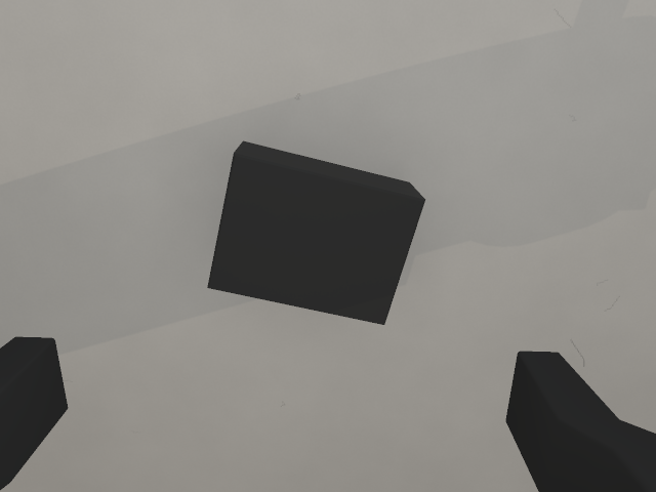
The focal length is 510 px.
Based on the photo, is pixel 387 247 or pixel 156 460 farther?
pixel 156 460

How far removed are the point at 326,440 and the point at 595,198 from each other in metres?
0.170

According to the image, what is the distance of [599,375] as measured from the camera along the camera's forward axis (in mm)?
249

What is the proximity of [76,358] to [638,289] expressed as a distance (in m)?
0.261

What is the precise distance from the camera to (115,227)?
0.213 metres

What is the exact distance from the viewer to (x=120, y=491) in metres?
0.259

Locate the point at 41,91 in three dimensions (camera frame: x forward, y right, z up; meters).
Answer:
(0.194, -0.110, 0.059)

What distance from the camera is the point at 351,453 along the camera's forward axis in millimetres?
258

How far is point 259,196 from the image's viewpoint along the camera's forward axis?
0.590ft

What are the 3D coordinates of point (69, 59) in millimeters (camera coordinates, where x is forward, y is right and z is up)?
(190, -97, 70)

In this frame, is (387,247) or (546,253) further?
(546,253)

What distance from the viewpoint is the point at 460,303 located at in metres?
0.232

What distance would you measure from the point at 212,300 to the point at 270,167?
0.078 metres

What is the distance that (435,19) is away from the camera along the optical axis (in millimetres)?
192

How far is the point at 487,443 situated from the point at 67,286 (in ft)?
0.710

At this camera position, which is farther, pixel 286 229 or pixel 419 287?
pixel 419 287

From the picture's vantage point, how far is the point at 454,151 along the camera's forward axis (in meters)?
0.209
